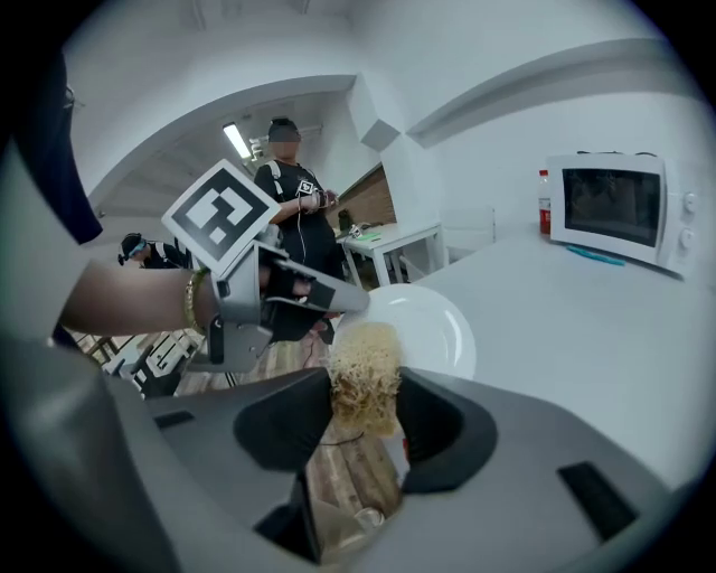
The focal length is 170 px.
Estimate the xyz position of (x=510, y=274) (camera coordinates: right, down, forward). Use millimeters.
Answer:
(317, -23, 293)

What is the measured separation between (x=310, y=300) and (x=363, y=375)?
0.079 meters

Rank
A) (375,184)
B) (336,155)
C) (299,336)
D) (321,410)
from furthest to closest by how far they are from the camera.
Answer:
(336,155)
(375,184)
(299,336)
(321,410)

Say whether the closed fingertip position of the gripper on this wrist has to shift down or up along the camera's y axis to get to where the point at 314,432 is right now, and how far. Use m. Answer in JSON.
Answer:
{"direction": "down", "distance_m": 0.025}

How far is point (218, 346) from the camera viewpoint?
0.356 ft

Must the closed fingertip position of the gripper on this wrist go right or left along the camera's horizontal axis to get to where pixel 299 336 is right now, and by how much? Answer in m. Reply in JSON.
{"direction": "left", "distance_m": 0.063}

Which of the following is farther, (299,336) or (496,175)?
(496,175)

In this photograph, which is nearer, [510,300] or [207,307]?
[207,307]

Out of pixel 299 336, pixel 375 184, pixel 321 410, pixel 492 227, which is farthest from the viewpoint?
pixel 375 184

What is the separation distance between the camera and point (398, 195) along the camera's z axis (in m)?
1.441

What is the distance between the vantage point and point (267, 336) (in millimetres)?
135

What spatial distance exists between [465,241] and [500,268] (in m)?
0.619

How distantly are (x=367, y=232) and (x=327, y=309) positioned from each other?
1.375m

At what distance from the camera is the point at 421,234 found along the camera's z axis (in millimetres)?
1048

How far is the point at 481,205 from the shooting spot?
894 mm

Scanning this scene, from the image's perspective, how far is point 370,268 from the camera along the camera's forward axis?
282.4 centimetres

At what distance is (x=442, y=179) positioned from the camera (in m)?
1.094

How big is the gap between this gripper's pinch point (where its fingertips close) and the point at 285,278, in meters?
0.087

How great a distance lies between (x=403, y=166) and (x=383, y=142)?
0.308 metres

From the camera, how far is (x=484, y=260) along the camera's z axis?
38.7 cm

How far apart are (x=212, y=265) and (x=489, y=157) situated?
126.2 centimetres

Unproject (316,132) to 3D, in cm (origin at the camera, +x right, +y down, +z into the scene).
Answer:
(-90.5, -298.3, 257.1)

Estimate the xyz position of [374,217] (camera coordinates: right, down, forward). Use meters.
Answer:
(0.180, -1.028, 2.458)

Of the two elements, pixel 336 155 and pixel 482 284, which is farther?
pixel 336 155

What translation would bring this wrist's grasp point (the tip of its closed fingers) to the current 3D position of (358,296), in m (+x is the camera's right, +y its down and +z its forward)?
(0.003, -0.042, 0.068)

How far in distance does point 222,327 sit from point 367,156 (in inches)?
88.46

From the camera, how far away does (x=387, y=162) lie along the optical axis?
53.43 inches
